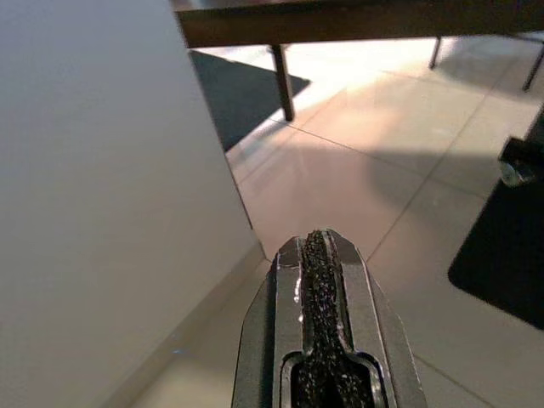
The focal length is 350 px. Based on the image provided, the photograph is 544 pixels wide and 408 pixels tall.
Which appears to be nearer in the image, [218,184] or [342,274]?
[342,274]

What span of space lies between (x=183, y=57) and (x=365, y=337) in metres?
0.60

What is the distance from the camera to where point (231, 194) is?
789 millimetres

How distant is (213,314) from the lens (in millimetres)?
883

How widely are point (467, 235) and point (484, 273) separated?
4.35 inches

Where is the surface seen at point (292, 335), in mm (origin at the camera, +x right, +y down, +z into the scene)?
(4, 26, 66)

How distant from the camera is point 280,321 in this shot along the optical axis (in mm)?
69

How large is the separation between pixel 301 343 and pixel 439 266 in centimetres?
91.8

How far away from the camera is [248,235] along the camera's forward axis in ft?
2.91

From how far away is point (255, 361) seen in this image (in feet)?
0.21

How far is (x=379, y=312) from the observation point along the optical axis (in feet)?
0.23

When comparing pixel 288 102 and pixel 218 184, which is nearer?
pixel 218 184

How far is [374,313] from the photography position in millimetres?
69

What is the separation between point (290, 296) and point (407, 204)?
1.02 meters

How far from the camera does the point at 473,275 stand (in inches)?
33.14

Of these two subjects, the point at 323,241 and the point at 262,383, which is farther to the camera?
the point at 323,241

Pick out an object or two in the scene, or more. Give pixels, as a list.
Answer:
- dark mat (247,94)

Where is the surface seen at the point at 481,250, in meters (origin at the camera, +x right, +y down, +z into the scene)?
(0.535, 0.124, 0.878)
